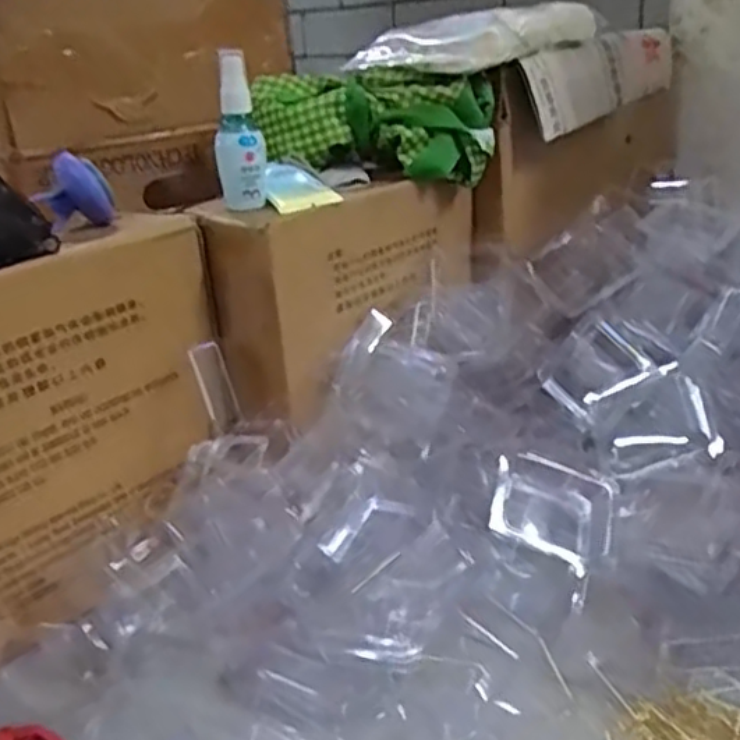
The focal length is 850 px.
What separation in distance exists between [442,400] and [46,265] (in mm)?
311

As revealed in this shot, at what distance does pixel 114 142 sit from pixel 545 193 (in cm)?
43.1

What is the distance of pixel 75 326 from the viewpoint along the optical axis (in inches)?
23.72

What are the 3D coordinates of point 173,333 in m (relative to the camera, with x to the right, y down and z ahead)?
(-0.157, -0.029, 0.675)

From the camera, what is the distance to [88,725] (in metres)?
0.564

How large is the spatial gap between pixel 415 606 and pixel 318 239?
29.8 centimetres

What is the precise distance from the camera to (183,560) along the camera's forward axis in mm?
599

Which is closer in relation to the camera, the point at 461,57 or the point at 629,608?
the point at 629,608

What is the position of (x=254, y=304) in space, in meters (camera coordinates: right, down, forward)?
(-0.096, -0.054, 0.702)

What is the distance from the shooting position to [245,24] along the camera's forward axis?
891mm

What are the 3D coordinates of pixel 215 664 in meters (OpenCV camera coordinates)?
(-0.104, 0.197, 0.565)

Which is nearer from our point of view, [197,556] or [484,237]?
[197,556]

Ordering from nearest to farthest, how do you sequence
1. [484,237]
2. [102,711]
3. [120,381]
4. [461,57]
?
[102,711], [120,381], [461,57], [484,237]

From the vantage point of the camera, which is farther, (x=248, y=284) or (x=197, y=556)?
(x=248, y=284)

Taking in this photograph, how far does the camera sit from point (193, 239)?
0.660 metres

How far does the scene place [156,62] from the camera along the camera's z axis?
0.847 metres

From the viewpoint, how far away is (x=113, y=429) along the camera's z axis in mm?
650

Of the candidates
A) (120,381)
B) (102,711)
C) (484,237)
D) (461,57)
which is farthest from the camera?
(484,237)

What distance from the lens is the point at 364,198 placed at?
0.721 meters

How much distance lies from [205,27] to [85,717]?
67.0cm

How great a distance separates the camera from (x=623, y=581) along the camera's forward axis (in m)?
0.598

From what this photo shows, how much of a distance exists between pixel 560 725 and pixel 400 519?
0.172 metres

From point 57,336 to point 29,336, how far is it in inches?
0.92
